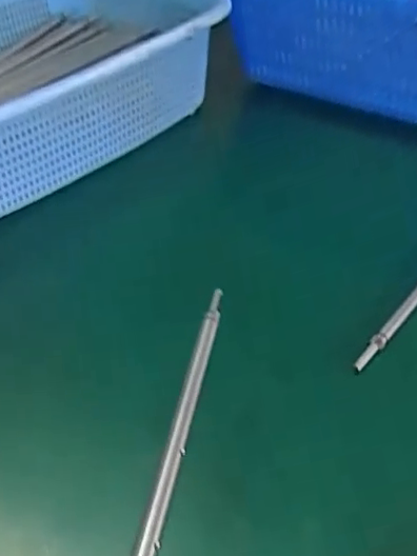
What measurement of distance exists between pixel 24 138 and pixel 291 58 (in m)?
0.261

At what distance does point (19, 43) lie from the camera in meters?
0.578

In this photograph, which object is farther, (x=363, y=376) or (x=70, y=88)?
(x=70, y=88)

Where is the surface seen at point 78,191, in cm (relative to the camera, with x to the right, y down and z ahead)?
(-10.1, -6.7, 50.2)

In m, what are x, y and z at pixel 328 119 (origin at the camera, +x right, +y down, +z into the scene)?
(0.096, -0.129, 0.557)

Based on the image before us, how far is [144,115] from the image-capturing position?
0.520 meters

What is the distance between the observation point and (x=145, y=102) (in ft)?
1.668

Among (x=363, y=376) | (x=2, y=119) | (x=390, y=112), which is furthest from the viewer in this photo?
(x=390, y=112)

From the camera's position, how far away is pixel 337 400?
0.329 meters

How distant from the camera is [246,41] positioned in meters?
0.592

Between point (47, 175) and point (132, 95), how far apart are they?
8.8 centimetres

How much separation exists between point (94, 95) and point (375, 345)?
0.837 ft

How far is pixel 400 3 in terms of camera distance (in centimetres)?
46.0

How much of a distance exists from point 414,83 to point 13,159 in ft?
0.964

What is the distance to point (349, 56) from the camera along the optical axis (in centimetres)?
54.6

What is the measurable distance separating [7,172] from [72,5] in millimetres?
240

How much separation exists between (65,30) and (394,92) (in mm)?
288

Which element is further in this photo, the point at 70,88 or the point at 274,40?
the point at 274,40

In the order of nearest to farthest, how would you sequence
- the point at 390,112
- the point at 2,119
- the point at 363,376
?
1. the point at 363,376
2. the point at 2,119
3. the point at 390,112

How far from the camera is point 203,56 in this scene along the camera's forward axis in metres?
0.528

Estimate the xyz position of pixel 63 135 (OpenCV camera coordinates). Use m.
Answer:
(-0.102, -0.100, 0.456)

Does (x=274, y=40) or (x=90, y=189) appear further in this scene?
(x=274, y=40)

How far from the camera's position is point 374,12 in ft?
1.598
